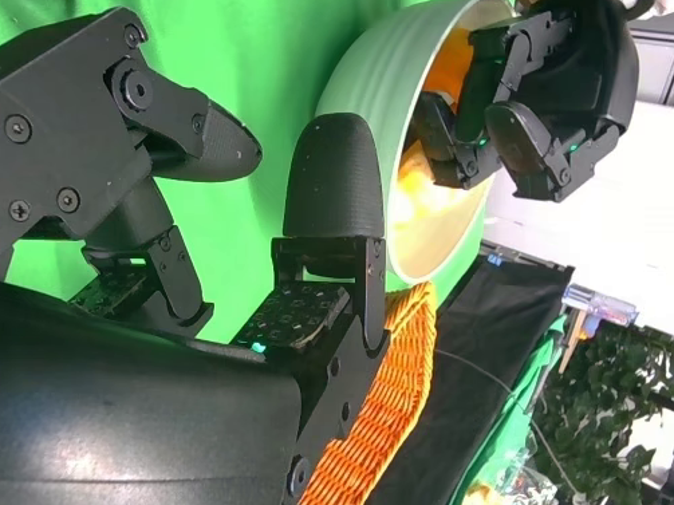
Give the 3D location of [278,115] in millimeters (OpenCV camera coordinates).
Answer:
(-39, -89, 338)

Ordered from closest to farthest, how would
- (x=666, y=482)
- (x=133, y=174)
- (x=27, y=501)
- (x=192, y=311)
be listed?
1. (x=27, y=501)
2. (x=133, y=174)
3. (x=192, y=311)
4. (x=666, y=482)

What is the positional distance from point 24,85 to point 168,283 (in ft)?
0.246

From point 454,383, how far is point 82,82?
106.4 cm

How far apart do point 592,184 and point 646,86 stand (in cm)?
47.4

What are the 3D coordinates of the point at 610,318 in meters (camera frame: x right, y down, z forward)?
(0.652, 0.158, 1.267)

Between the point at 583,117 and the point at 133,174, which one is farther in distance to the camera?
the point at 583,117

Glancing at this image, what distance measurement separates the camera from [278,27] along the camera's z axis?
1.031 ft

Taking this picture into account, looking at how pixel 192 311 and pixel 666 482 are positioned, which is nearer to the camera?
pixel 192 311

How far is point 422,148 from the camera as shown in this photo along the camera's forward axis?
347 mm

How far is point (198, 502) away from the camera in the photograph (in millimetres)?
83

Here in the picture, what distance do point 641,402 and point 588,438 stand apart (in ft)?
1.806

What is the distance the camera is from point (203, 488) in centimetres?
8.4

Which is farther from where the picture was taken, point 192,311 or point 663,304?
point 663,304

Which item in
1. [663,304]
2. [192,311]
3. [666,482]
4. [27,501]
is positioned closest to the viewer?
[27,501]

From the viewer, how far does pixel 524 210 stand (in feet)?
9.283

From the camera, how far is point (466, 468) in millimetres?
961

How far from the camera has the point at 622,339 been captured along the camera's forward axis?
434.6cm

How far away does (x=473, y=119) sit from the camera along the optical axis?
31.2cm

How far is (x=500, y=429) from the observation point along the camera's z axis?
1039 millimetres

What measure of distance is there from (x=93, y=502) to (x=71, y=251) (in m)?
0.200

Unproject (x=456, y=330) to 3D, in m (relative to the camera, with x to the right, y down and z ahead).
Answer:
(0.264, 0.174, 1.169)

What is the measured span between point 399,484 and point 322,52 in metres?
0.826
